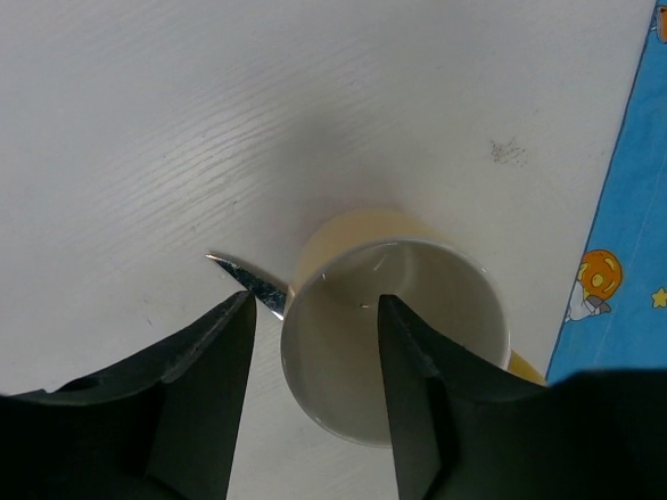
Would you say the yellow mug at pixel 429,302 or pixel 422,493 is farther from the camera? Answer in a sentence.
Of the two, the yellow mug at pixel 429,302 and pixel 422,493, the farther is the yellow mug at pixel 429,302.
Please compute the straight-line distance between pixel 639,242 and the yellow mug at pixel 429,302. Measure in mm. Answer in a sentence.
Pixel 639,242 and the yellow mug at pixel 429,302 sit about 140 millimeters from each other.
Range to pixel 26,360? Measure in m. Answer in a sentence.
Pixel 26,360 is at a depth of 0.248 meters.
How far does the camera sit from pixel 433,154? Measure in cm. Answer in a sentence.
From the lens, pixel 433,154 is about 23.3 centimeters away.
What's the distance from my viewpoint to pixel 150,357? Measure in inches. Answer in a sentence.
The camera sees pixel 150,357 at a depth of 3.5 inches.
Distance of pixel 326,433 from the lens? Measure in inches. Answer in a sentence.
The camera sees pixel 326,433 at a depth of 10.8 inches.
